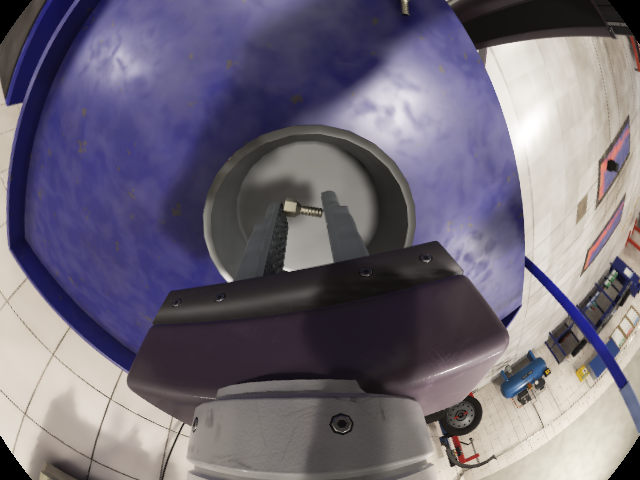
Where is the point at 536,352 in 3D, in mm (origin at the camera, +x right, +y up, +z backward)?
(5082, -2641, -3062)

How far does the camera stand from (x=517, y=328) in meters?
2.200

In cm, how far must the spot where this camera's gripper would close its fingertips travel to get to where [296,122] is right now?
8.6

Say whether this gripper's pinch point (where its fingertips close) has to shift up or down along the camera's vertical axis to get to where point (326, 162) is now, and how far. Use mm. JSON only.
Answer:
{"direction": "up", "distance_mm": 51}

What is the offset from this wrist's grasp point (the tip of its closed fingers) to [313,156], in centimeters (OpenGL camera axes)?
(0.7, 5.6, -2.4)

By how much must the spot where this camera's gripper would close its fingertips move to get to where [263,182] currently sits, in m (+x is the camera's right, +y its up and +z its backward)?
(-0.044, 0.033, -0.033)

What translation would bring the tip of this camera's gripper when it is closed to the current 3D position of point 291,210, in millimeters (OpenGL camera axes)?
(-9, -2, 15)

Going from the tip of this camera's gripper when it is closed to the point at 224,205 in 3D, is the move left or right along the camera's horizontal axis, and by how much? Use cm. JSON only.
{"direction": "left", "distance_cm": 7.6}

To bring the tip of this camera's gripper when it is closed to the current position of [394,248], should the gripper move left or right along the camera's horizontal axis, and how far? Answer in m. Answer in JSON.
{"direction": "right", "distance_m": 0.087}

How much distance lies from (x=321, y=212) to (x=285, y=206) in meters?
0.028

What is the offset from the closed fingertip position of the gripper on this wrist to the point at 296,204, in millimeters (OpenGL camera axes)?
(-5, 2, 15)

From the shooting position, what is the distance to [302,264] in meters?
0.270

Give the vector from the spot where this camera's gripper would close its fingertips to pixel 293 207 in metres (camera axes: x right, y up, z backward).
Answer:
(-0.007, 0.000, 0.015)

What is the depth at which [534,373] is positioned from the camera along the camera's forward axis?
8.313 feet

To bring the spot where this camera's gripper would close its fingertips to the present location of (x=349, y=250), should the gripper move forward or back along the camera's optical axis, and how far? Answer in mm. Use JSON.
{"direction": "back", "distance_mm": 84}

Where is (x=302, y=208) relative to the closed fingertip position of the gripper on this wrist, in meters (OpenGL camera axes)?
(-0.001, 0.000, 0.011)

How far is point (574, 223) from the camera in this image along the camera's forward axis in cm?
134.5

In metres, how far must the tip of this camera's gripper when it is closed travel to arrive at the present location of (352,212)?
0.074
